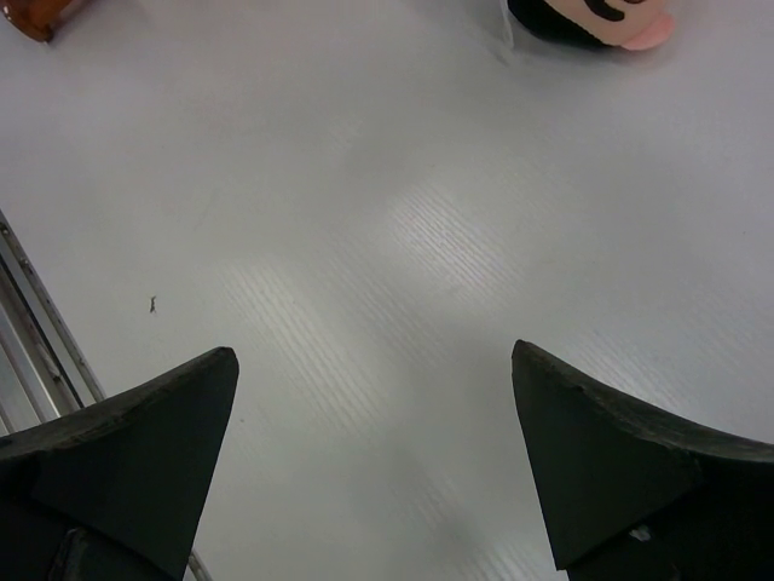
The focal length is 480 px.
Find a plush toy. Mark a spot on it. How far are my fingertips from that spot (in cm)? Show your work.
Where the fingertips would meet: at (372, 356), depth ~ 14.9 cm
Plush toy: at (633, 24), depth ~ 25.5 cm
Forward = object depth - fingertip depth = 25.5 - 14.9 = 10.6 cm
Right of the fingertips ~ 13.7 cm
Down from the fingertips ~ -16.5 cm
Straight-line distance = sqrt(forward**2 + right**2 + down**2) = sqrt(10.6**2 + 13.7**2 + (-16.5)**2) = 23.9 cm
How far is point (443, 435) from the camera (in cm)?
27.7
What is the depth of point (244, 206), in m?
0.346
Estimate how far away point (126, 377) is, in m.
0.348
